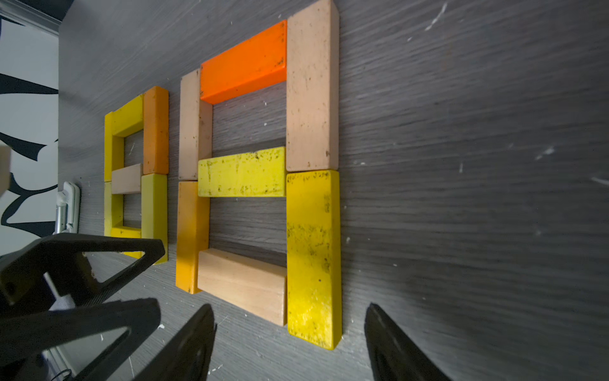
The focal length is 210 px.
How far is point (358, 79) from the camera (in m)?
0.12
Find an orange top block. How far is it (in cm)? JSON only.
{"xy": [243, 63], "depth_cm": 15.3}
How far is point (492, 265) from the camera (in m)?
0.09
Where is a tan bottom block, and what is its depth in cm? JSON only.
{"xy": [242, 284], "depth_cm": 15.3}
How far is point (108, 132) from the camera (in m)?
0.31
